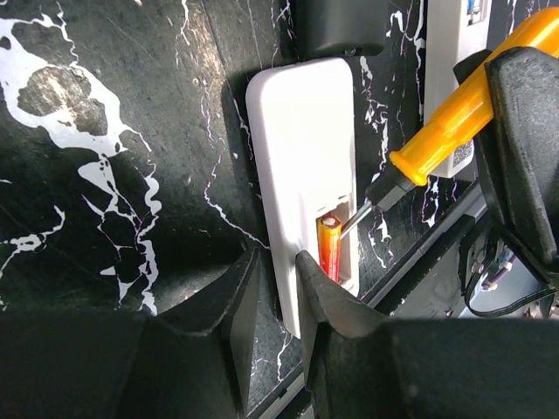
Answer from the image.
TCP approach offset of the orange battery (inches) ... 0.6
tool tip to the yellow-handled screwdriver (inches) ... 3.7
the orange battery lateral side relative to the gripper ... right
